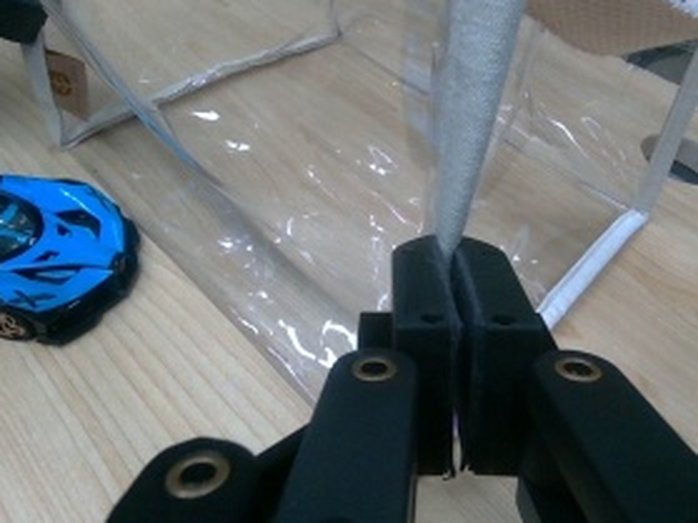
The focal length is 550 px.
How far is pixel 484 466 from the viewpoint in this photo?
0.08 metres

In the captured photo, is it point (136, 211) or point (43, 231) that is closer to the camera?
point (43, 231)

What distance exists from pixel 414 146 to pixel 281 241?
0.340 ft

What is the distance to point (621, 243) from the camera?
26.1cm

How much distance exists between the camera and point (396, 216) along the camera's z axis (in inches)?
10.61

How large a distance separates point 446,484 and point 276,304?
98mm

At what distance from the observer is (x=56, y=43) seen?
0.854 ft

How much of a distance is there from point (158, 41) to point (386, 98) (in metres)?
0.16

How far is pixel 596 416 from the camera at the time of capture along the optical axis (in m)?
0.06

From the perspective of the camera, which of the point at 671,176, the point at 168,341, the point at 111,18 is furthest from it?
the point at 111,18

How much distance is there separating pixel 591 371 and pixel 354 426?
3.4 cm

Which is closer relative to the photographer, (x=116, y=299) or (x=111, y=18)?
(x=116, y=299)

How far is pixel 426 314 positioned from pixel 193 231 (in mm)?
194

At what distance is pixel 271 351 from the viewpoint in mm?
216

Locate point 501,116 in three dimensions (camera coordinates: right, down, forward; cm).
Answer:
(9.5, -9.0, 33.0)

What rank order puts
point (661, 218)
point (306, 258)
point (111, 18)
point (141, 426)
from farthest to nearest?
point (111, 18) → point (661, 218) → point (306, 258) → point (141, 426)

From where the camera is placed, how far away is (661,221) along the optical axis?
27.7 centimetres

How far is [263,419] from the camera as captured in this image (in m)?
0.20

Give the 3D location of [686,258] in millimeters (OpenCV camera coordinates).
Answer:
(169, -1, 259)

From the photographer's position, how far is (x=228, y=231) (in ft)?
0.84

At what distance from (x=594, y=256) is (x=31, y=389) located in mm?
242

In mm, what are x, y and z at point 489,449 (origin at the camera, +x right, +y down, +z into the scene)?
(21, 28, 80)

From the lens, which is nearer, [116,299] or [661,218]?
[116,299]
